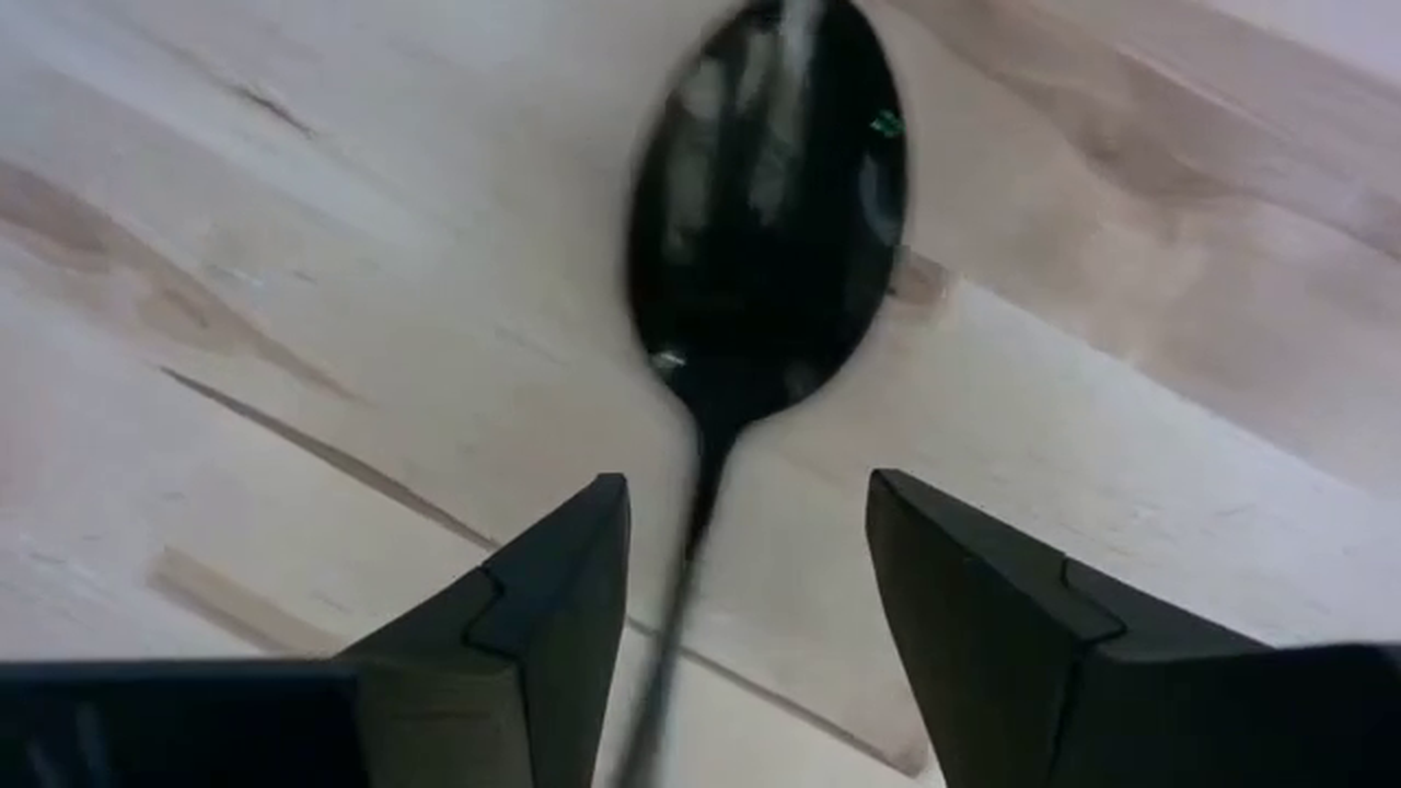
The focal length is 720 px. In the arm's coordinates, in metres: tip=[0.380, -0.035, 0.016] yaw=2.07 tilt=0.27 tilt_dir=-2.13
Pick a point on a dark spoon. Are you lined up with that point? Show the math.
Dark spoon: pixel (791, 285)
Where the gripper would land: (769, 475)
Offset right in the picture ~ 0.004 m
Offset up in the picture ~ 0.034 m
Picture right, in the arm's axes = (cos(yaw), sin(yaw)) = (cos(2.07), sin(2.07)) = (-0.479, 0.878)
Picture up, in the arm's axes = (-sin(yaw), cos(yaw)) = (-0.878, -0.479)
Move = offset right * picture right + offset up * picture up = 0.004 * (-0.479, 0.878) + 0.034 * (-0.878, -0.479) = (-0.032, -0.013) m
Goal = tip + move = (0.380, -0.035) + (-0.032, -0.013) = (0.348, -0.048) m
Distance to move = sqrt((-0.032)**2 + (-0.013)**2) = 0.035 m
Lined up (within 0.02 m)? 0.035 >= 0.02, so no
